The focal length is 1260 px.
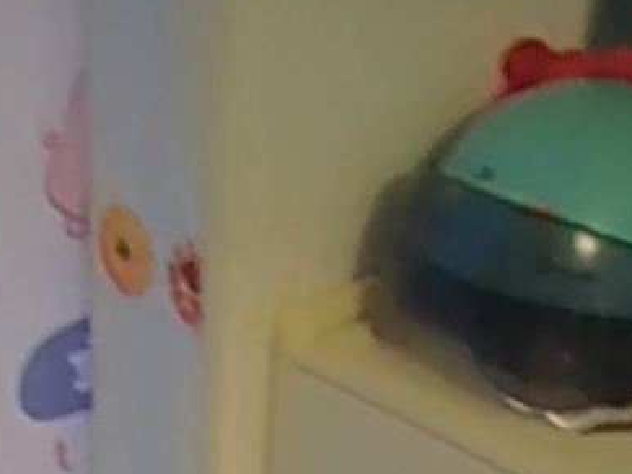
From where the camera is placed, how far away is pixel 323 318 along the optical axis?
809 mm

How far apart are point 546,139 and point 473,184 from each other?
0.049 m

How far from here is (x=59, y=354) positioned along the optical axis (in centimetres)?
89.3

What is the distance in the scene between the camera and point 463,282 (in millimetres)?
743

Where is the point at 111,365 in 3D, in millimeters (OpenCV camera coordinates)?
(-148, 93, 901)

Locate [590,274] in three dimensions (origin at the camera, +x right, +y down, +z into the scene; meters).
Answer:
(0.161, 0.022, 0.749)

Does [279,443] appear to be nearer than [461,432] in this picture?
No

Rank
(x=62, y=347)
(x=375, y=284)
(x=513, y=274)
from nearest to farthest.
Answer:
(x=513, y=274) → (x=375, y=284) → (x=62, y=347)

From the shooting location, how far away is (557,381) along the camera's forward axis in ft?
2.559

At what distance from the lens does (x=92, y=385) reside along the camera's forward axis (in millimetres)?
926

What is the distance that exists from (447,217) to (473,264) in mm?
36

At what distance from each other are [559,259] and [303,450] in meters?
0.238

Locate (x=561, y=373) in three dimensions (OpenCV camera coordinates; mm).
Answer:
(150, 84, 778)

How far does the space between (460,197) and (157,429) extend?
0.989 ft

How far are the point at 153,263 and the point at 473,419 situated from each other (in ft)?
0.726

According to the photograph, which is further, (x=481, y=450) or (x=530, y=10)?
(x=530, y=10)

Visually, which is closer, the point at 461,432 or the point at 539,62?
the point at 461,432

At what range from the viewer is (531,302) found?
2.435ft

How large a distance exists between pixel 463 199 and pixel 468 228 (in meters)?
0.018

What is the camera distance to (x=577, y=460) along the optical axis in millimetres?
710

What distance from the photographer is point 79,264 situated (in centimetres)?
91.3

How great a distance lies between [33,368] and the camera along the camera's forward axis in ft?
2.987

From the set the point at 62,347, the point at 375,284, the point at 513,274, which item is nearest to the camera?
the point at 513,274
